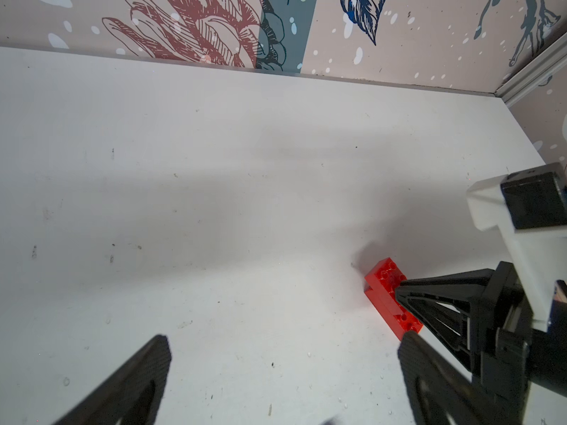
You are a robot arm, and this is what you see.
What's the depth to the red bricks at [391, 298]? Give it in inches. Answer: approximately 10 inches
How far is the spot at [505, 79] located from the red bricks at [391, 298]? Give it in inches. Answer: approximately 28 inches
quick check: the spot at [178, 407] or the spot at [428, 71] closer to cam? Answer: the spot at [178, 407]
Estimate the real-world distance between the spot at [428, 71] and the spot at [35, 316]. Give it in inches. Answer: approximately 29 inches
